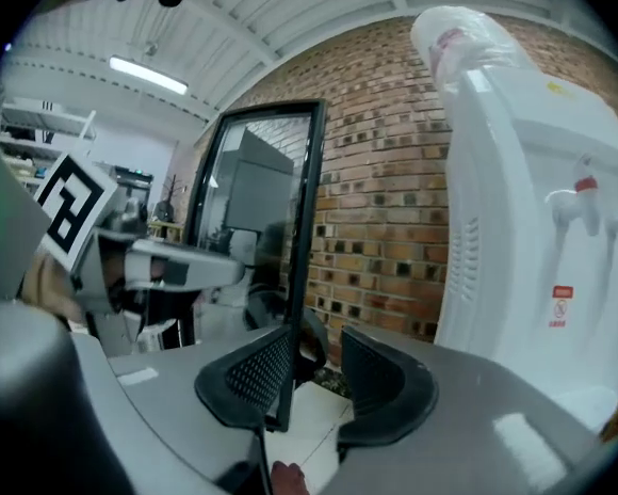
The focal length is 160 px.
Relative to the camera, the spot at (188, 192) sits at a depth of 215.1 centimeters.
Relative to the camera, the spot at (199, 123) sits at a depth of 229.1 centimeters.
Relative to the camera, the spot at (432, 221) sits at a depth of 43.3 centimeters.
